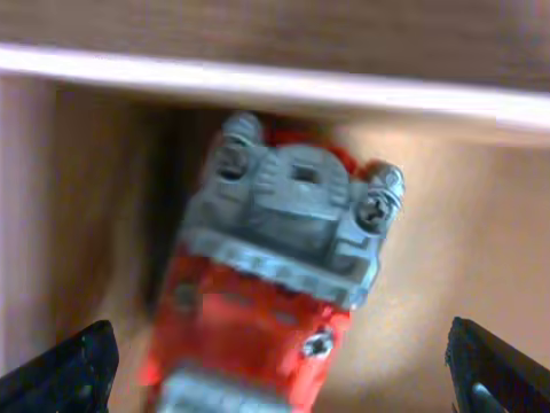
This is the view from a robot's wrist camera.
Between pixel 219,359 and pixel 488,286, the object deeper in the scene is pixel 488,286.
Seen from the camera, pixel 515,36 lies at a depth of 143 mm.
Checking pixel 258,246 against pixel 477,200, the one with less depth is pixel 258,246.
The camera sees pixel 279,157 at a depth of 100 mm.
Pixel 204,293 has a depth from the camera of 93 mm.
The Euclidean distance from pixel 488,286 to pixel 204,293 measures 133 mm.
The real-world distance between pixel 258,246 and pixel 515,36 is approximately 133 mm.
